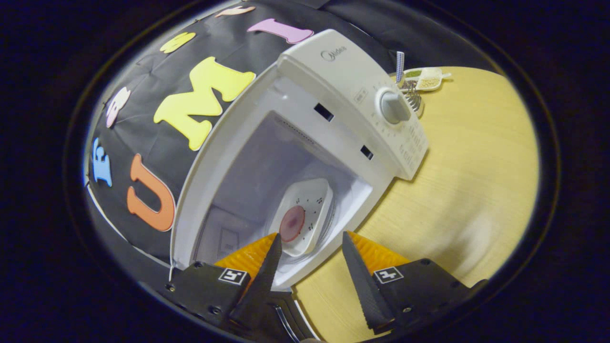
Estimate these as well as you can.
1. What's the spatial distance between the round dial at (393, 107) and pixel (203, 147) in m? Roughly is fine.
Approx. 0.20 metres.
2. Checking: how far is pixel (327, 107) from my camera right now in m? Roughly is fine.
Approx. 0.14 metres.
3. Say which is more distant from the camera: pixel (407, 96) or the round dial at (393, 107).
Pixel (407, 96).
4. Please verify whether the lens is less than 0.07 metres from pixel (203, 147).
No.
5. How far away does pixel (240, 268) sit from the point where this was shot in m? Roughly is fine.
Approx. 0.08 metres.
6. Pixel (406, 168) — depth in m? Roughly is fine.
Approx. 0.18 metres.
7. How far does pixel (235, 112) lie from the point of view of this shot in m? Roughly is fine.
Approx. 0.12 metres.
